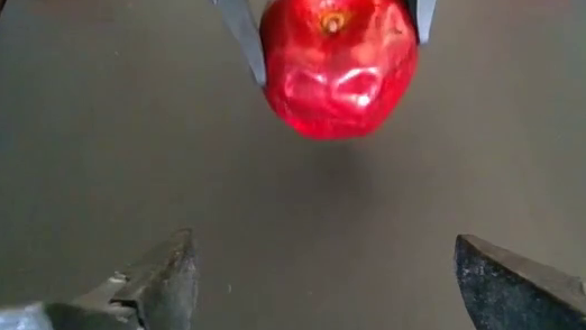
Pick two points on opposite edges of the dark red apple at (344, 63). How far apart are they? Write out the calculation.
Physical span: about 6.8 cm
Endpoints: (266, 63), (415, 63)
Span in pixels = 415 - 266 = 149 px
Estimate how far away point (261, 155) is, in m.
0.250
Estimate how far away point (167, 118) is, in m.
0.275
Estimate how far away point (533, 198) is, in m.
0.212
